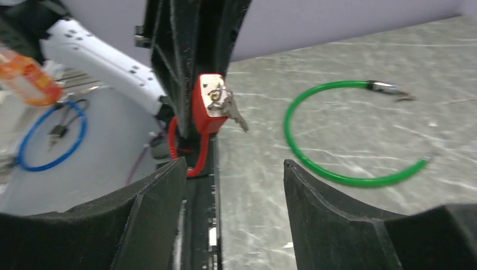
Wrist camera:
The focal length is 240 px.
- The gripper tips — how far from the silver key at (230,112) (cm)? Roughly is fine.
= 3
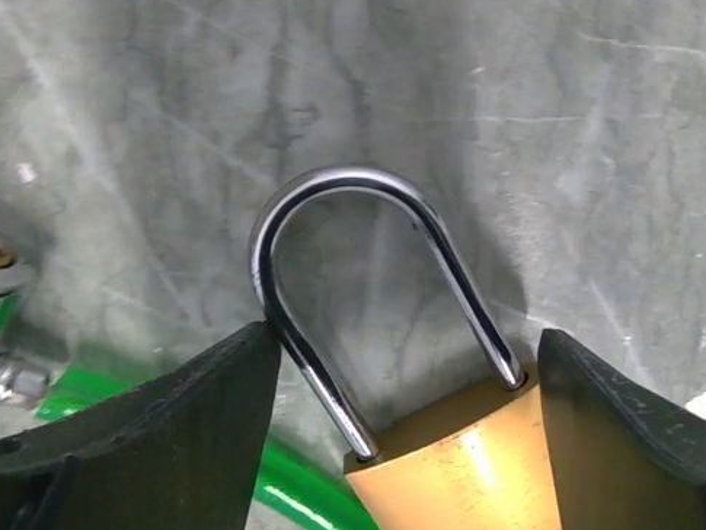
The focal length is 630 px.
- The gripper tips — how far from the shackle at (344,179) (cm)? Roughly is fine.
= 4
